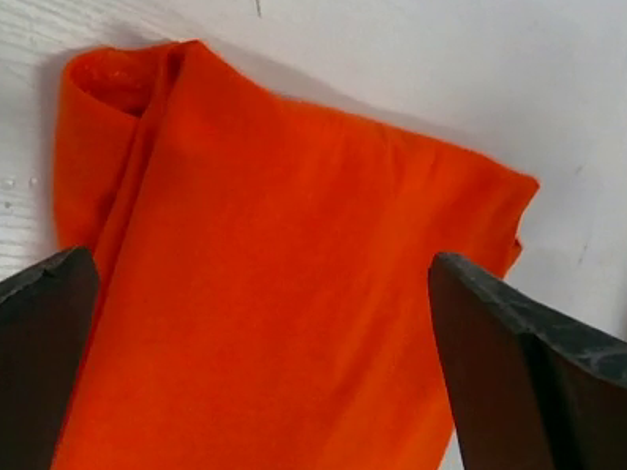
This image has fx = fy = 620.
- closest to lens, pixel <202, 235> or the orange-red t-shirt located at <262, 331>: pixel <202, 235>
- camera proximity pixel <526, 289> vs pixel <289, 142>: pixel <289, 142>
- camera range to pixel <245, 95> (cm): 19.7
- pixel <258, 262> vs pixel <501, 41> nearer camera: pixel <258, 262>
